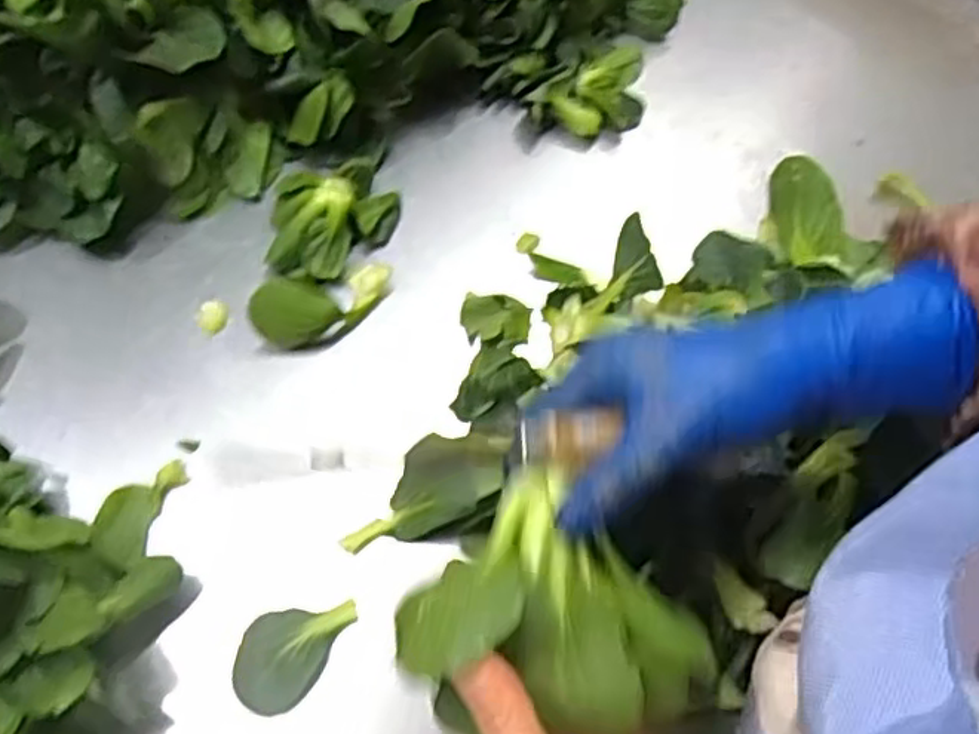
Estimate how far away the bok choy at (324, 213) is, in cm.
53.0
